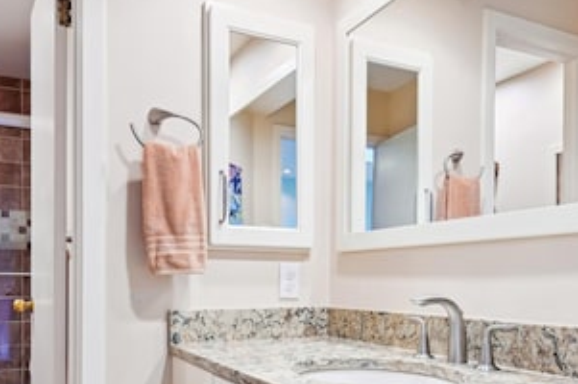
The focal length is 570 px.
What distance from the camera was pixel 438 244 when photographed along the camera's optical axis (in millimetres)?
1514

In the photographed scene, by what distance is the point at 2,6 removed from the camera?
2.83 m

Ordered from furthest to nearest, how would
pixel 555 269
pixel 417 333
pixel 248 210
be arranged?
1. pixel 248 210
2. pixel 417 333
3. pixel 555 269

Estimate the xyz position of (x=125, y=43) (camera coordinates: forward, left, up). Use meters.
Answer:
(1.71, 0.47, 0.42)

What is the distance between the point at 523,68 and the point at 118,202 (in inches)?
43.4

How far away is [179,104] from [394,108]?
25.4 inches

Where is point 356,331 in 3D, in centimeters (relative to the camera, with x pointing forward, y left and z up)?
(176, -21, -45)

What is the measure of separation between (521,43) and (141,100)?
1.03m

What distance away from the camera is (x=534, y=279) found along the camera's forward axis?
1.24m

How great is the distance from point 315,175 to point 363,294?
1.45 ft

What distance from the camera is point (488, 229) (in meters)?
1.35

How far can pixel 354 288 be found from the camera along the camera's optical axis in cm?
182

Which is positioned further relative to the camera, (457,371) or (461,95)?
(461,95)

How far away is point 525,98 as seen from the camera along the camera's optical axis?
4.32ft

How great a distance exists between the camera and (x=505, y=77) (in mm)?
1379

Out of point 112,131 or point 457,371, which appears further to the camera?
point 112,131

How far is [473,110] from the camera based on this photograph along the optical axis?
4.86ft

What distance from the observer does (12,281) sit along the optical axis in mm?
3574

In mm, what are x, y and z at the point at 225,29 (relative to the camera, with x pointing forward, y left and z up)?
(1827, 196, 485)

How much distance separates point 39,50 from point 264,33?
83cm

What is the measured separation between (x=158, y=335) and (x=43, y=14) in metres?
1.17

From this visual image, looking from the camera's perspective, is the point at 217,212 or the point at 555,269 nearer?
the point at 555,269

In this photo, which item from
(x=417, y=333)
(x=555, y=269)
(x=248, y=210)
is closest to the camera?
(x=555, y=269)
